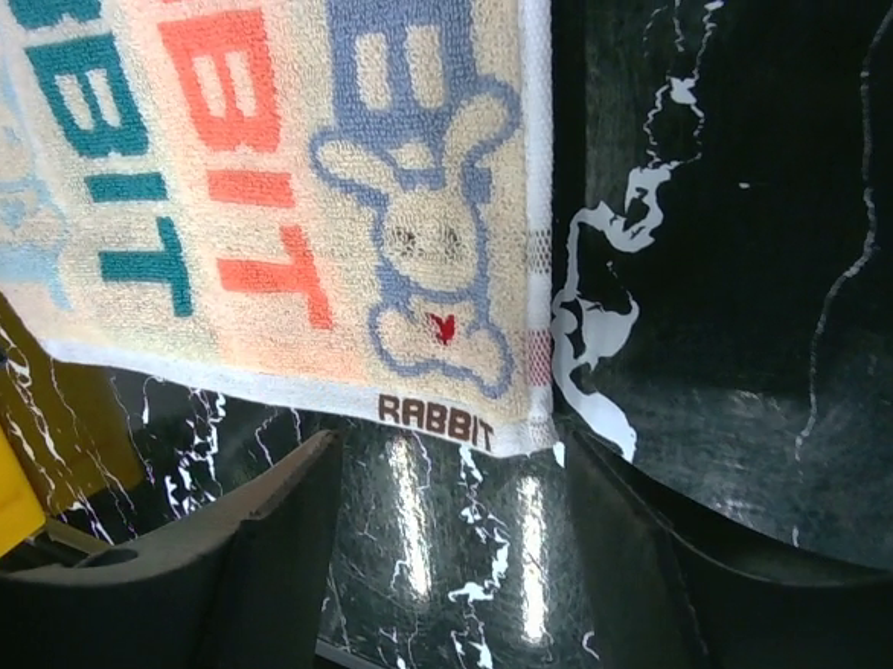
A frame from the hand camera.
how far ahead of the gripper tips is the towel at (276, 201) along its axis
Give it in cm.

6.9

How far do I shift left or right to line up with the towel at (276, 201), in cm? Count right as positive.

-5.2

